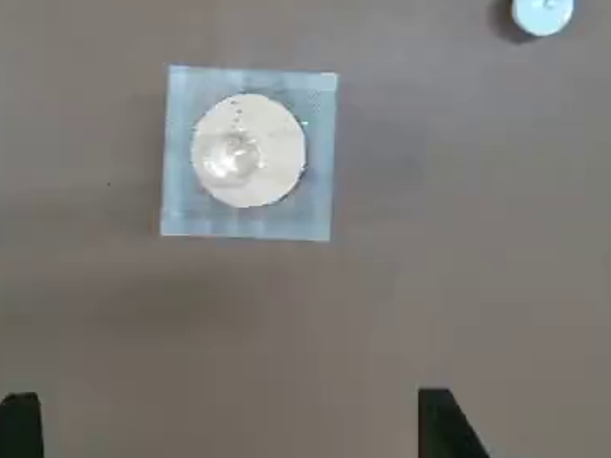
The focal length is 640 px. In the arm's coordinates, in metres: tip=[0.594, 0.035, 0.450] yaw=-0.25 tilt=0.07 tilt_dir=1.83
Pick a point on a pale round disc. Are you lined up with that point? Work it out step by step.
Pale round disc: pixel (265, 185)
Going straight down, the gripper lands at: (276, 221)
Gap right in the image ~ -0.007 m
Gap up in the image ~ 0.027 m
Image right, in the arm's axes = (cos(yaw), sin(yaw)) = (cos(-0.25), sin(-0.25)) = (0.969, -0.247)
Image up, in the arm's axes = (-sin(yaw), cos(yaw)) = (0.247, 0.969)
Move = gap right * image right + gap up * image up = -0.007 * (0.969, -0.247) + 0.027 * (0.247, 0.969) = (0.000, 0.028) m
Target = tip + move = (0.594, 0.035) + (0.000, 0.028) = (0.594, 0.063) m
Length of the move = sqrt(0.000**2 + 0.028**2) = 0.028 m
Lined up (within 0.02 m)? 0.028 >= 0.02, so no
